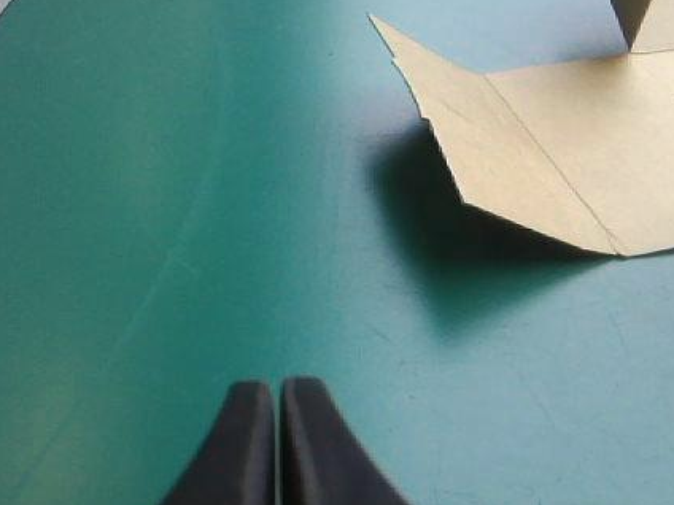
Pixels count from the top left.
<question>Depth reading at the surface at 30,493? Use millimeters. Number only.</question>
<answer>285</answer>
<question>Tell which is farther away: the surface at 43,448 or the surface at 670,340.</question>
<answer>surface at 670,340</answer>
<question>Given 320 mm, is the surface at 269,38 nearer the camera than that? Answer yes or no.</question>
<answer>no</answer>
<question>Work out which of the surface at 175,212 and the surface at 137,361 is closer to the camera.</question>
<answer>surface at 137,361</answer>
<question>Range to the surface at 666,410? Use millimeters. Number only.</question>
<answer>321</answer>
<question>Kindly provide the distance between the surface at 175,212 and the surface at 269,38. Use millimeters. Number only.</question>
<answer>196</answer>
